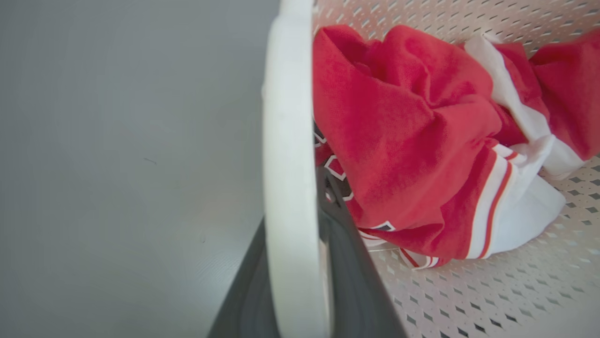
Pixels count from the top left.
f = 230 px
Query: Looking at this photo, what's the depth of the spot at pixel <68, 230>? I need it in inches.
Result: About 6.9 inches
Query: what's the real distance the spot at pixel <68, 230> to the spot at pixel <53, 96>
I need it in inches.
Result: About 4.1 inches
Query: camera to the spot at pixel <135, 253> longer than camera to the spot at pixel <501, 95>?
Result: Yes
Query: From the camera, how far is the spot at pixel <88, 238>? I need it in inches.
Result: About 7.0 inches
Query: How far is the spot at pixel <135, 253> from the spot at pixel <88, 238>? I need it in inches.
Result: About 1.5 inches
Query: Pick the farther one: the spot at pixel <472, 183> or the spot at pixel <106, 216>.
Result: The spot at pixel <106, 216>
